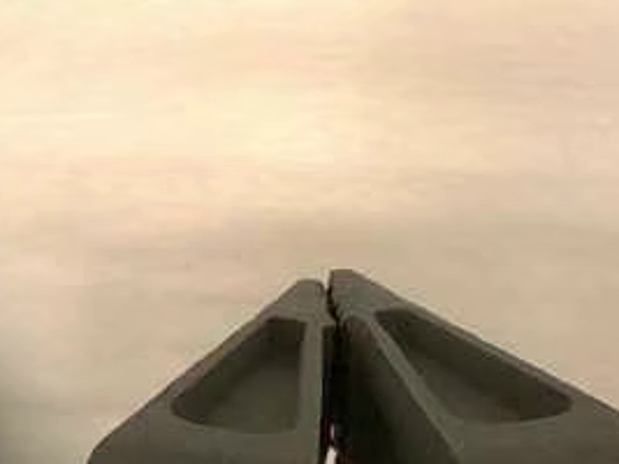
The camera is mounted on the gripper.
Point (228, 17) sits 28 cm from the camera.
As the crow flies, point (309, 93) to point (235, 24) is 3 cm.
Along the camera's viewing axis, point (504, 131) is 29 cm out.
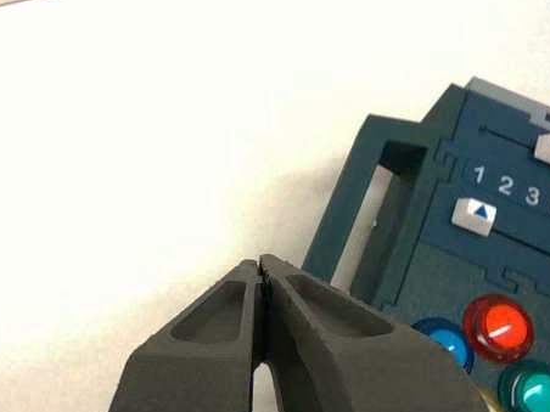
Point (83, 195) sits 35 cm from the camera.
As the crow flies, point (542, 407) to point (383, 50) is 27 cm.
Along the camera's viewing axis, point (424, 23) is 43 cm out.
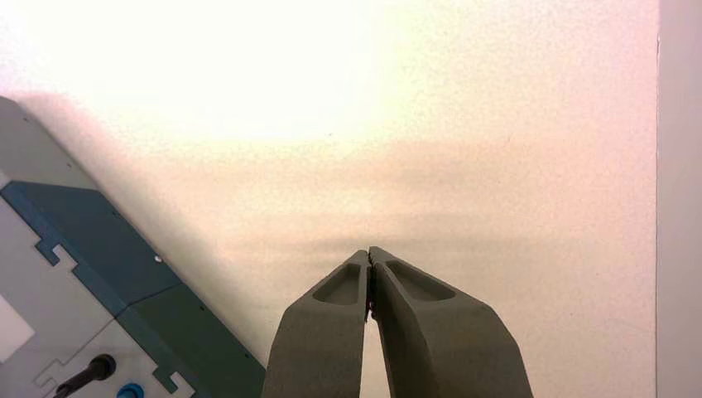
Point (165, 156) sits 29 cm from the camera.
As the crow flies, point (117, 186) to point (165, 156) is 5 cm.
Along the camera's viewing axis, point (176, 220) is 28 cm out.
